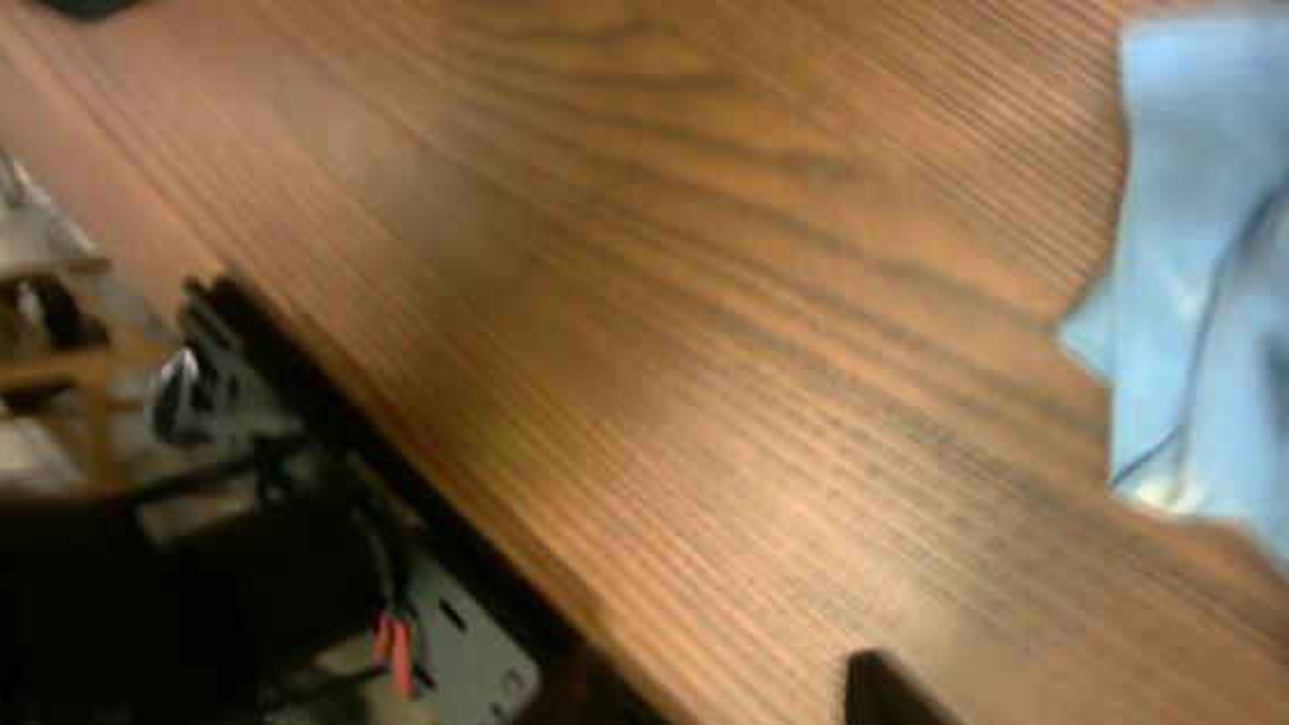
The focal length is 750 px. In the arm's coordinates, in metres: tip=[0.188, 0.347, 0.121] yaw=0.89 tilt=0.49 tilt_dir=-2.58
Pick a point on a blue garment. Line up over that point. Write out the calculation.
Blue garment: pixel (1271, 324)
Spot straight below the gripper: (945, 424)
Gap right in the image ~ 0.070 m
Gap up in the image ~ 0.033 m
Image right, in the arm's axes = (cos(yaw), sin(yaw)) = (cos(0.89), sin(0.89)) = (0.629, 0.777)
Image up, in the arm's axes = (-sin(yaw), cos(yaw)) = (-0.777, 0.629)
Move = gap right * image right + gap up * image up = 0.070 * (0.629, 0.777) + 0.033 * (-0.777, 0.629) = (0.018, 0.075) m
Target = tip + move = (0.188, 0.347) + (0.018, 0.075) = (0.206, 0.422) m
Distance to move = sqrt(0.018**2 + 0.075**2) = 0.077 m
Already lined up (within 0.02 m)? 0.077 >= 0.02, so no
